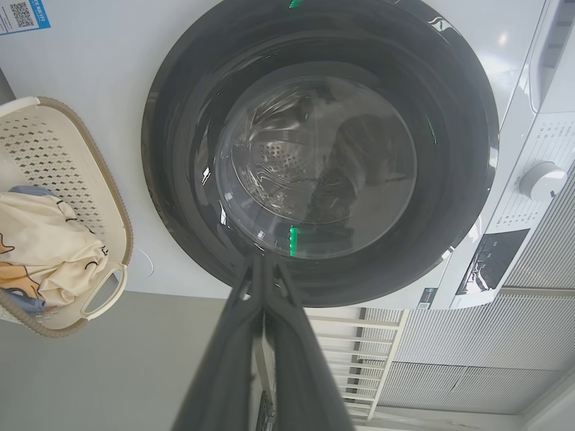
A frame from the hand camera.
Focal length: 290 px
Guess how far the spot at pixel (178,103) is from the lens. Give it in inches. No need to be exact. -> Approx. 14 inches
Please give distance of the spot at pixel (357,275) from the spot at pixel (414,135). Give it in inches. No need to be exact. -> Approx. 9 inches
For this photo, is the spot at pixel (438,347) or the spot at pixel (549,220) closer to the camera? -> The spot at pixel (549,220)
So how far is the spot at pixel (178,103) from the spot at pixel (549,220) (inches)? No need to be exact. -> Approx. 60 inches
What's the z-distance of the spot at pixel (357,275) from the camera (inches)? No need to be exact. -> Approx. 20 inches
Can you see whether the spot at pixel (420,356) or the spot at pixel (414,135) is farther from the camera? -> The spot at pixel (420,356)
